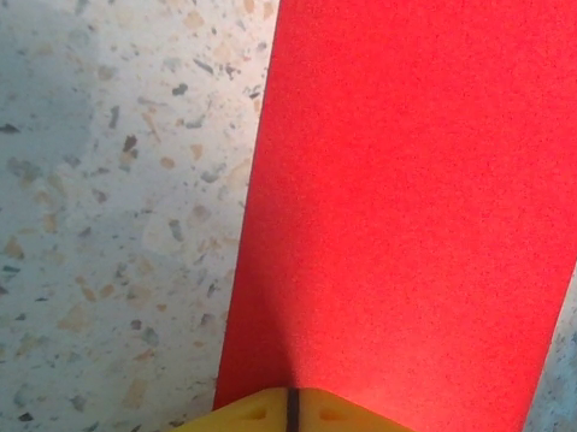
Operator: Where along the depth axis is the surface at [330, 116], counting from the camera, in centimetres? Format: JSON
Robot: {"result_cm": 8.1}
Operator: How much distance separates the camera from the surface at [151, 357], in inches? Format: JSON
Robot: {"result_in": 2.9}
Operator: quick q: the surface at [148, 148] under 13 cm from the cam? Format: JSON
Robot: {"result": true}
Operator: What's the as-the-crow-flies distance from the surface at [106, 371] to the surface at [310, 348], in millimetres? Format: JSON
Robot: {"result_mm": 37}
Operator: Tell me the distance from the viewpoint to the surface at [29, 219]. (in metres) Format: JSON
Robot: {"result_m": 0.061}
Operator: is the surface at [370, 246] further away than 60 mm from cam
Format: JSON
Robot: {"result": true}
